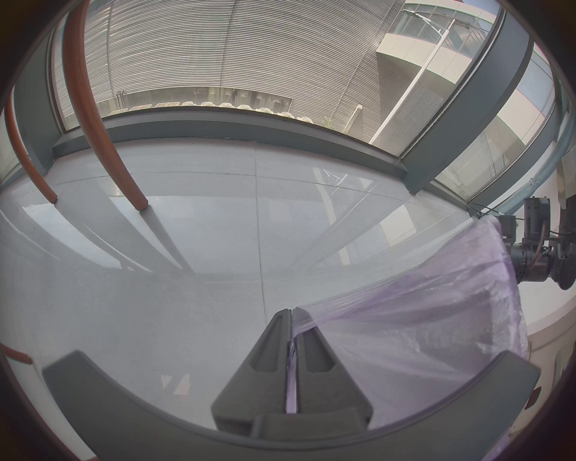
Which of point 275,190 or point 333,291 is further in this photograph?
point 275,190

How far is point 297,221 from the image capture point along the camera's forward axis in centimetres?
30.5

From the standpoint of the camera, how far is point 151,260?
0.190 m

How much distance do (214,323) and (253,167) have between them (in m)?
0.321

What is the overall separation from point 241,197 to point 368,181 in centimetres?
41.5

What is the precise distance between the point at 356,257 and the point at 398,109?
550 millimetres

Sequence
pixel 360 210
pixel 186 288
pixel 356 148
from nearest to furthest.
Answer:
pixel 186 288 → pixel 360 210 → pixel 356 148

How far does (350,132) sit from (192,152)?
51.0 centimetres

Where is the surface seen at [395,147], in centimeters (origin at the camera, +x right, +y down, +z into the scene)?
(45.8, -35.4, 53.7)

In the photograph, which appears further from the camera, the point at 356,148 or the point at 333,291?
the point at 356,148

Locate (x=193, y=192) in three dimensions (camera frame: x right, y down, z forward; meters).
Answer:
(-0.181, -0.073, 0.268)

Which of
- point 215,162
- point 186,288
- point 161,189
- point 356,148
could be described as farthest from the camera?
point 356,148

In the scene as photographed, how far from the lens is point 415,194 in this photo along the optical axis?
572 millimetres

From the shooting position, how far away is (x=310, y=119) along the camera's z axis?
0.434 metres

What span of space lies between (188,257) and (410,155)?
32.76 inches

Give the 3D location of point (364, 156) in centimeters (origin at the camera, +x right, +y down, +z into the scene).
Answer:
(27.0, -26.0, 48.3)

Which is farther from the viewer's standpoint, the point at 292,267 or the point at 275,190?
the point at 275,190

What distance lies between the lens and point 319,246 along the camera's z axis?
294 mm

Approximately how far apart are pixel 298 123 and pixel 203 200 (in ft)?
1.217

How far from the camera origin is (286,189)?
338 mm

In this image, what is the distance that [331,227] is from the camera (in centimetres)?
32.5

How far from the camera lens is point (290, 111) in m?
0.404

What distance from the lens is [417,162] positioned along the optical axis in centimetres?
50.2
